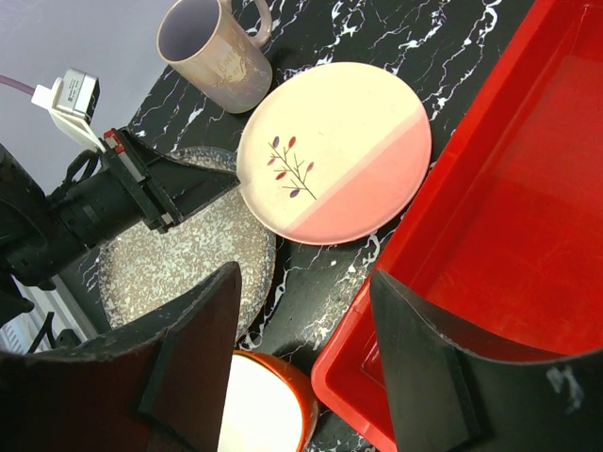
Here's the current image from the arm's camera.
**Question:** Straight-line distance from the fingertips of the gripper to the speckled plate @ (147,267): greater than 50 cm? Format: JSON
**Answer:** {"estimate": false}

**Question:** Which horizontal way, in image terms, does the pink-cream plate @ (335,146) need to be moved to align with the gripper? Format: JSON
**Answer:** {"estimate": "left"}

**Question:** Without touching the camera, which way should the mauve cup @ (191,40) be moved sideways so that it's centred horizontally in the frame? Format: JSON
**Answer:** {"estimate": "right"}

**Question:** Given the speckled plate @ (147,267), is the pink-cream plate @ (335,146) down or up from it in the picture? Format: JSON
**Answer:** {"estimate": "up"}

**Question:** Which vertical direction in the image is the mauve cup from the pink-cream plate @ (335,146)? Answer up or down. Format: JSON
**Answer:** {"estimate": "up"}

